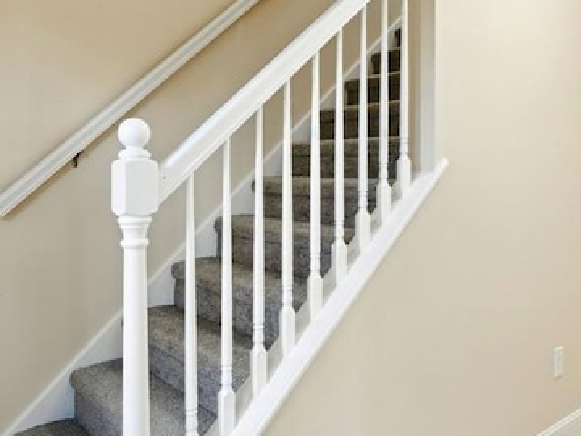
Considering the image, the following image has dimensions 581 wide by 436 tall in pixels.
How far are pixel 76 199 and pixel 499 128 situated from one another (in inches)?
66.1

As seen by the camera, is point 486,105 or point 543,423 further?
point 543,423

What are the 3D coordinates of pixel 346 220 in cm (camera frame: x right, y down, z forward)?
(21, 1, 213)

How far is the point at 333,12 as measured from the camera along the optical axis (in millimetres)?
1603

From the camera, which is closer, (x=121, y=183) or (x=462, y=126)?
(x=121, y=183)

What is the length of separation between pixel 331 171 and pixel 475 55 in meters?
0.91

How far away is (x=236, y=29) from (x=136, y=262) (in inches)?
70.3

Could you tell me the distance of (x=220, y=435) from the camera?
4.72 feet

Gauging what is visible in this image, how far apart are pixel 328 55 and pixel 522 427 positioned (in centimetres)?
209

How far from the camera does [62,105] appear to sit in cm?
223

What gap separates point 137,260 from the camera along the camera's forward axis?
1212 mm

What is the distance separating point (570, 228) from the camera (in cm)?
253

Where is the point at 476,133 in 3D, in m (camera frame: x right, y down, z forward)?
(0.68, -0.31, 2.02)

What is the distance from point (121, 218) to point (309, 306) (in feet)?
2.01

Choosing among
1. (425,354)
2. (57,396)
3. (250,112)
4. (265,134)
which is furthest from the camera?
(265,134)

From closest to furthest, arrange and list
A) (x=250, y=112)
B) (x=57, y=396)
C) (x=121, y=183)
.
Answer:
(x=121, y=183) < (x=250, y=112) < (x=57, y=396)

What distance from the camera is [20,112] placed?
2.15 meters

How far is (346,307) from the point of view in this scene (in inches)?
64.0

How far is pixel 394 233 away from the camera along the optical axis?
175 cm

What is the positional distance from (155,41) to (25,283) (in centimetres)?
111

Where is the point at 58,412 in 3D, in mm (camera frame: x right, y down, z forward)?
(-889, 746, 2290)

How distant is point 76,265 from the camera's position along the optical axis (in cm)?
232

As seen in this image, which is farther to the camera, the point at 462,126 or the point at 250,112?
the point at 462,126
